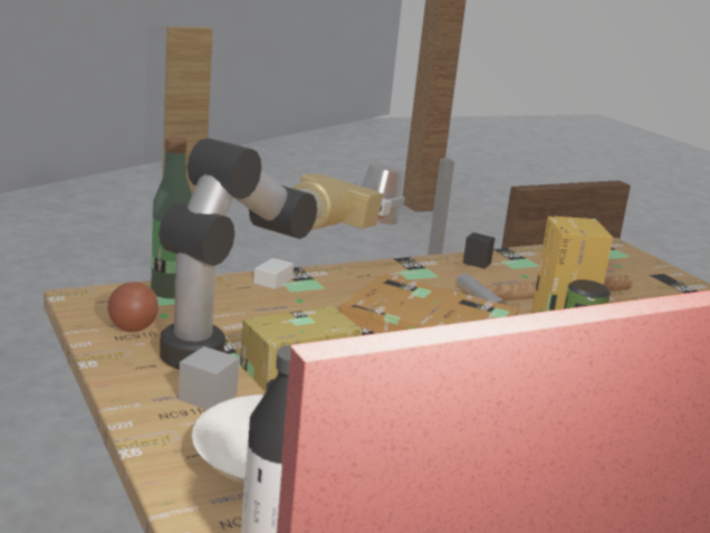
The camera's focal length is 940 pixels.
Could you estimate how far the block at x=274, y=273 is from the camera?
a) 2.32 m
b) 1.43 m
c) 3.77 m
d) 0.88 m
b) 1.43 m

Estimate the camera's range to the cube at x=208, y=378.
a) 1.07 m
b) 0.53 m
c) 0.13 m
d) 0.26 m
a) 1.07 m

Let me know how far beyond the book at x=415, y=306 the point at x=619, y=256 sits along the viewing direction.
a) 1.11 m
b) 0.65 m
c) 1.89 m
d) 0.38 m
d) 0.38 m

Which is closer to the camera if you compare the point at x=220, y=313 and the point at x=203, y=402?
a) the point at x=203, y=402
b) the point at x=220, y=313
a) the point at x=203, y=402

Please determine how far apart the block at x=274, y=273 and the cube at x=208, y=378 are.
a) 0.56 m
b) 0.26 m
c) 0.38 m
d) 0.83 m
c) 0.38 m

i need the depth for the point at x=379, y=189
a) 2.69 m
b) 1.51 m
b) 1.51 m

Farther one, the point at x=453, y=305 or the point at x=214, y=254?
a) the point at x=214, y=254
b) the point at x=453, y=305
b) the point at x=453, y=305

